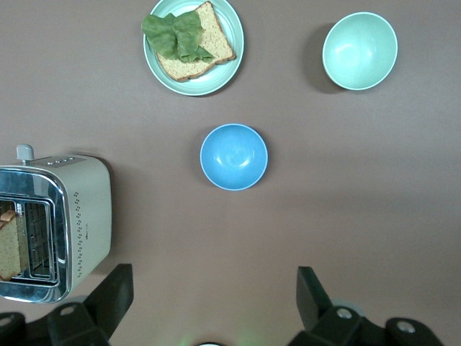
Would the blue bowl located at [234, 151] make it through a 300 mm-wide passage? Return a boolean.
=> true
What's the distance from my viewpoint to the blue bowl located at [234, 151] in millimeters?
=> 599
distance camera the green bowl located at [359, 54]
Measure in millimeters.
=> 549
